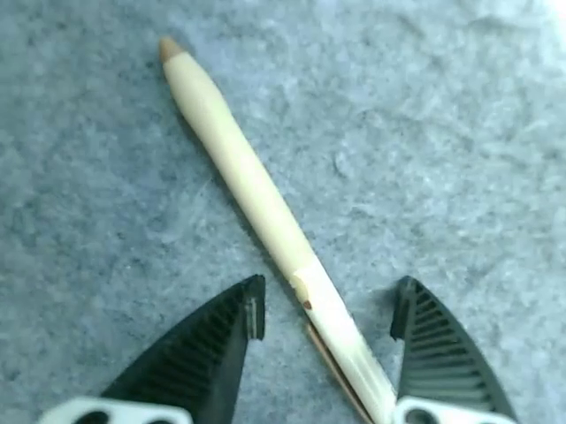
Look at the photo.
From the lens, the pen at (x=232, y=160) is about 10.6 centimetres away.
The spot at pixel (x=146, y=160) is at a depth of 11.1 centimetres.
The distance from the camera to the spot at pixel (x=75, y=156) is 11.1 centimetres.
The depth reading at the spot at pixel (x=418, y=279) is 11.9 centimetres.
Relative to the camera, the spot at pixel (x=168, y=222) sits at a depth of 11.5 centimetres.
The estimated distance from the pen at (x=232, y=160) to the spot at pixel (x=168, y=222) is 2.8 centimetres.
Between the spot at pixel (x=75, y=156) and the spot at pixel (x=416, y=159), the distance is 9.5 centimetres.
